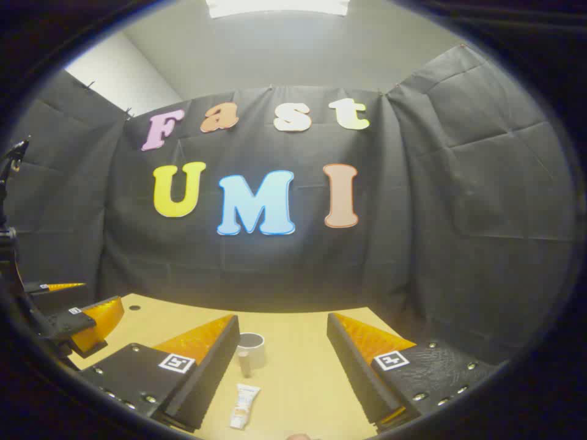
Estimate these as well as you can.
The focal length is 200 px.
Prompt: Tell me how far it is between the point at <348, 328> and the desktop near <296, 343>. Give it in metres.
Response: I get 0.502 metres.

Prompt: Need to know the nearer one: the white cup near <251, 349> or the desktop near <296, 343>.
Response: It's the white cup.

Prompt: Tell me which of the point at <191, 263> and the point at <445, 280> sits nearer to the lens.
Response: The closer one is the point at <445, 280>.

Prompt: Is the point at <373, 177> more distant from the camera than 0.4 metres? (Y/N)
Response: Y

Prompt: Estimate the distance between the camera and the point at <431, 234>. Give it in metres.
Response: I'd estimate 0.691 metres.

